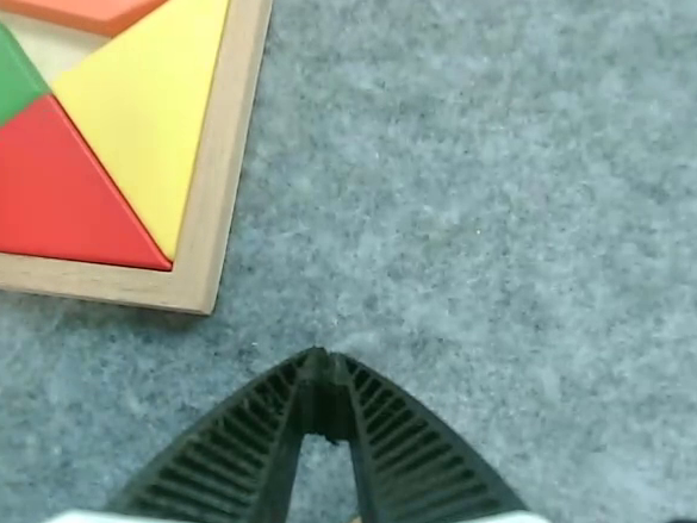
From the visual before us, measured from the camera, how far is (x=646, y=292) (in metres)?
0.138

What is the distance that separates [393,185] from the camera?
151 mm

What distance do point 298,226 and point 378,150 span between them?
0.104 feet

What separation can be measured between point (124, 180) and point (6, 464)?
8.2 cm

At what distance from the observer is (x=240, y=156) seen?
0.153 m

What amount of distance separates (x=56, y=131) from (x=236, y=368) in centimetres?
8.5

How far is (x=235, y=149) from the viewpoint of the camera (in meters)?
0.152

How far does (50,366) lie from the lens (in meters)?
0.151

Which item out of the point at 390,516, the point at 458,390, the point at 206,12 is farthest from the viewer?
the point at 206,12

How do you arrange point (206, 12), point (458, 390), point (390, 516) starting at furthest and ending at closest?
1. point (206, 12)
2. point (458, 390)
3. point (390, 516)

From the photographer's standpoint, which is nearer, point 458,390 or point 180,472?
point 180,472

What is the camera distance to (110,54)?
0.528 ft

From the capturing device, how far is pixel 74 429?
0.480 ft

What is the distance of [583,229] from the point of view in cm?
14.3

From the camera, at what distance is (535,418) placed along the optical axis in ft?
0.441

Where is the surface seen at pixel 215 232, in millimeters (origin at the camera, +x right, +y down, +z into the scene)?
(-36, -8, 145)

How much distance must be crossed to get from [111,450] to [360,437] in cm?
8.2

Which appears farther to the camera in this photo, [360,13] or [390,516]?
[360,13]

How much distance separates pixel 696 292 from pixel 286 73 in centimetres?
12.9

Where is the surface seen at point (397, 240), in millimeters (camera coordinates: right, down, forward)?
(13, -6, 148)

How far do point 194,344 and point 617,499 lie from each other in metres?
0.114

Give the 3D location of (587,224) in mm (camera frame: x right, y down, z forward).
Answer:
(64, -10, 143)

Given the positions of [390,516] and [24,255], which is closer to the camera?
[390,516]
